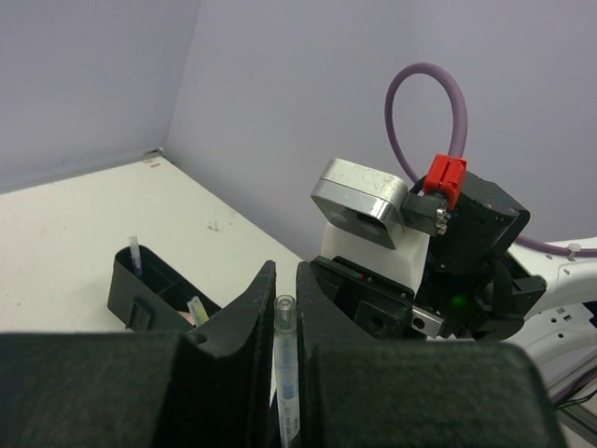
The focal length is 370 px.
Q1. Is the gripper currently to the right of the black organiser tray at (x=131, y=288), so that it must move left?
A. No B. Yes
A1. B. Yes

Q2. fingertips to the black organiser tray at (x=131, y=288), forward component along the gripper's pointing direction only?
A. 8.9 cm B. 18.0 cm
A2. B. 18.0 cm

